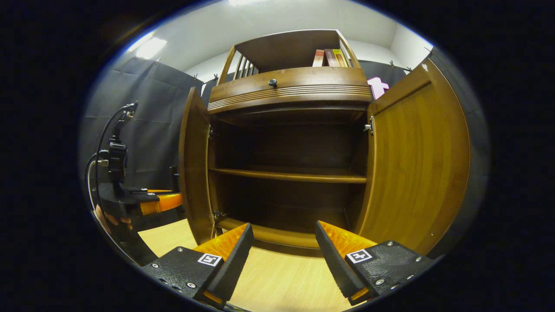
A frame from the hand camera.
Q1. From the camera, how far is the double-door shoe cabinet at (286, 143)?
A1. about 76.8 centimetres

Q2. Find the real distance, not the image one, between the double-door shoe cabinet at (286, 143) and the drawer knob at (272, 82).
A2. about 43.5 centimetres

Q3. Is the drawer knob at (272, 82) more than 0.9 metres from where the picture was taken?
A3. no

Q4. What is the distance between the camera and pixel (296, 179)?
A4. about 39.4 centimetres

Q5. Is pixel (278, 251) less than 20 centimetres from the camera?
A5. no

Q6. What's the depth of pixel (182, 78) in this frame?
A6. about 88.4 centimetres

